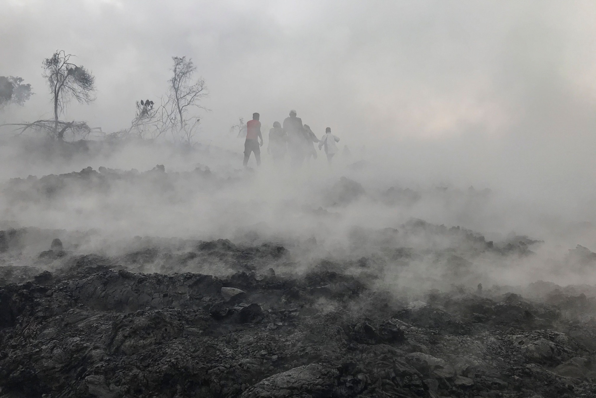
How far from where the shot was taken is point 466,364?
2.51m

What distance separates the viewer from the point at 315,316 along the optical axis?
3170 millimetres

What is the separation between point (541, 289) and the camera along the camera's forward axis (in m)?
3.60

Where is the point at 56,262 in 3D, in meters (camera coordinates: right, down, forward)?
(-2.87, 0.75, 4.32)

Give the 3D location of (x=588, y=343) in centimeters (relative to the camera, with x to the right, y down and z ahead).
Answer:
(219, 109, 274)

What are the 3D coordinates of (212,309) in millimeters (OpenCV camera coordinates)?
(-743, 956, 3156)

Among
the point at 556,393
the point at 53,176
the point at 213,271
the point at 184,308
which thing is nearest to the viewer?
the point at 556,393

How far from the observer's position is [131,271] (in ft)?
13.4

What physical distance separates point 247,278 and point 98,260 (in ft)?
6.48

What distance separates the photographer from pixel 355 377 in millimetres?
2338

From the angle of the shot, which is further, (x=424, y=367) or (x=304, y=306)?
(x=304, y=306)

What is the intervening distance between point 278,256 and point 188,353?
2.08 metres

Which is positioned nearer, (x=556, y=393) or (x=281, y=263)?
(x=556, y=393)

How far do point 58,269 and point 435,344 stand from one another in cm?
403

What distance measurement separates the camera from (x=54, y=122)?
511 inches

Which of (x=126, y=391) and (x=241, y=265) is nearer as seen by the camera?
(x=126, y=391)

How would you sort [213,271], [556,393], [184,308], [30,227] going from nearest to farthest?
[556,393] < [184,308] < [213,271] < [30,227]

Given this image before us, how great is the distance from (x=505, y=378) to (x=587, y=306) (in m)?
1.45

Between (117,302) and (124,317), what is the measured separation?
0.51 m

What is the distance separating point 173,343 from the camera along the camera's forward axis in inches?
107

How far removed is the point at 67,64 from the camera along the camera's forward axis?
44.6 ft

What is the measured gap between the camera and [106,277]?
140 inches

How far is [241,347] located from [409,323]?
4.65 ft
